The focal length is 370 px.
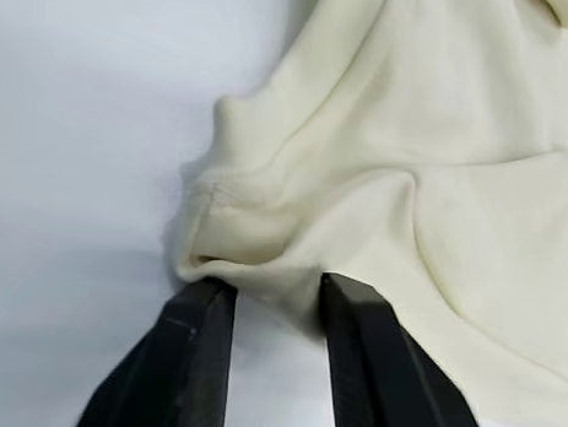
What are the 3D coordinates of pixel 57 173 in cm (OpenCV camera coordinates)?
(-5.1, -0.9, 8.5)

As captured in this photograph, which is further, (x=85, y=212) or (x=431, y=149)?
(x=431, y=149)

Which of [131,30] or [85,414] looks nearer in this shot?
[85,414]

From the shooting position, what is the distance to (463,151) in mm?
137

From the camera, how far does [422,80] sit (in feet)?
0.408

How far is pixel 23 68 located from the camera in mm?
87

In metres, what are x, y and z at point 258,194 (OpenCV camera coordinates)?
(-0.006, -0.004, 0.092)

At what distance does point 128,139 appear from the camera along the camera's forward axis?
0.301 feet

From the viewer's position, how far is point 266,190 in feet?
0.306

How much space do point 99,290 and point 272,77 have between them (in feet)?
0.221

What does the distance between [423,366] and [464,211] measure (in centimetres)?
8.1

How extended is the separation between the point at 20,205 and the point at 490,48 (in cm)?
16.0

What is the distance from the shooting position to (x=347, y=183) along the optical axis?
0.355ft

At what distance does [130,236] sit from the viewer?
87mm

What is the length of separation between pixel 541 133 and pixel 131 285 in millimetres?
164

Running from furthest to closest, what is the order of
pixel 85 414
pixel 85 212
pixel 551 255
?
pixel 551 255
pixel 85 212
pixel 85 414

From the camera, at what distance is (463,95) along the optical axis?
0.137 m

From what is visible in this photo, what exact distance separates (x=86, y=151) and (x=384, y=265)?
0.278 ft

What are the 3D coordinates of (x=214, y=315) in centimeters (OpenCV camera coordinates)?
(-1.4, 2.0, 7.1)

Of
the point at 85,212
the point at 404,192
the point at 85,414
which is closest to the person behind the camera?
the point at 85,414

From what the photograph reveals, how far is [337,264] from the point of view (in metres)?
0.098

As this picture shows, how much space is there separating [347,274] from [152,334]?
0.056 m

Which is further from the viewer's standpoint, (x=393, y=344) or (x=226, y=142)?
(x=226, y=142)
